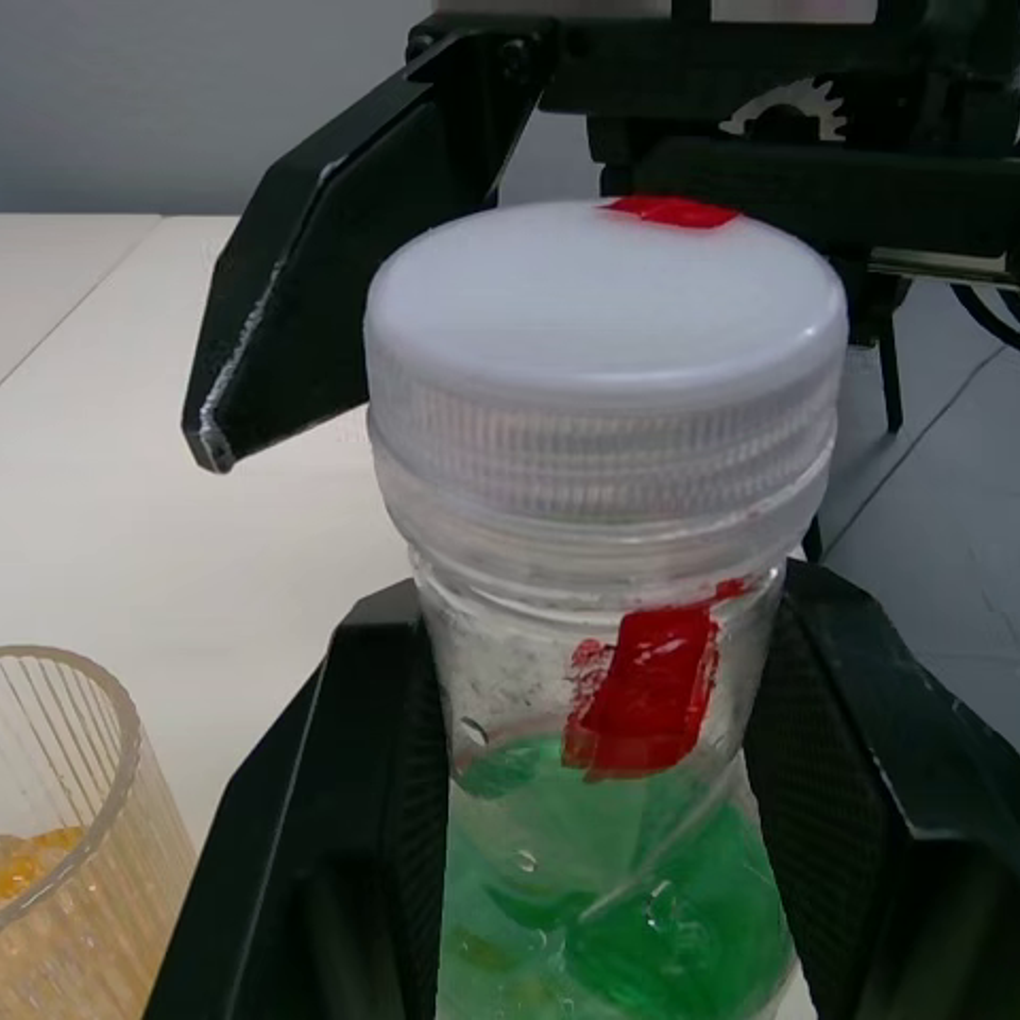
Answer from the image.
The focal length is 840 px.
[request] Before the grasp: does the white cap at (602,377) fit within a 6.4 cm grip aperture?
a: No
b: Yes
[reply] b: Yes
